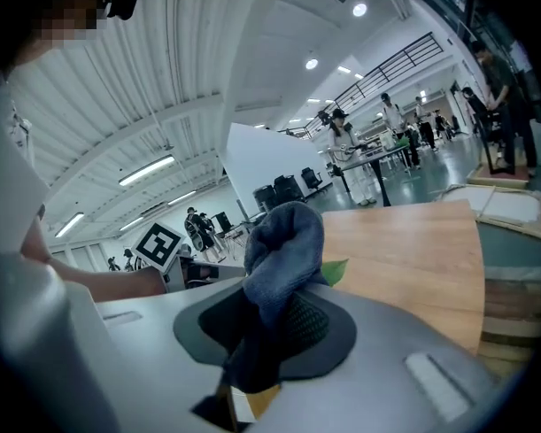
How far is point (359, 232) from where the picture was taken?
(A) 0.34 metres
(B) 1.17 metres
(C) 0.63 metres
(C)
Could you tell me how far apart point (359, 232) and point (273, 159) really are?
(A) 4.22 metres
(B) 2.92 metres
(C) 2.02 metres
(A)
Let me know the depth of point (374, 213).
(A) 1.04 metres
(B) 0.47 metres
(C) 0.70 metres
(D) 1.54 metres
(C)
